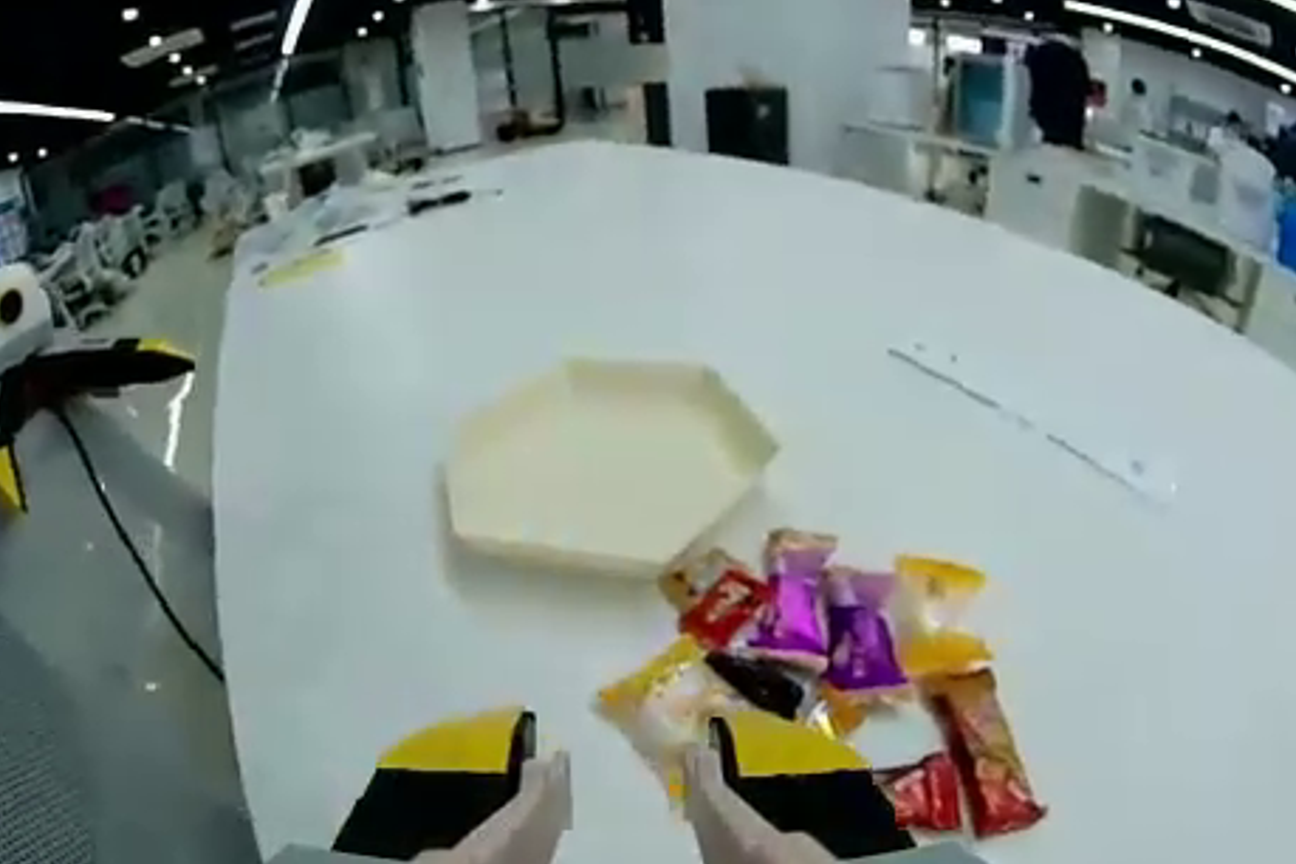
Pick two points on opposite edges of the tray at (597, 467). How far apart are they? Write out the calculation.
True size ≈ 20.0 cm
Edge pixels: (450, 459), (757, 475)
Size in the image = sqrt((757 - 450)^2 + (475 - 459)^2) = 307 px
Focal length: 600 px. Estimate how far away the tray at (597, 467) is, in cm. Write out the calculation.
Depth = focal length * true size / size in the image = 600 * 20.0 / 307 = 39.1 cm
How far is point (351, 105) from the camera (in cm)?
537.0
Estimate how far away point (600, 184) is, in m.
1.144
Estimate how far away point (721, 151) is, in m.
2.690
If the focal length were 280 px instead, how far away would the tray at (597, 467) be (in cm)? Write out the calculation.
Depth = focal length * true size / size in the image = 280 * 20.0 / 307 = 18.2 cm
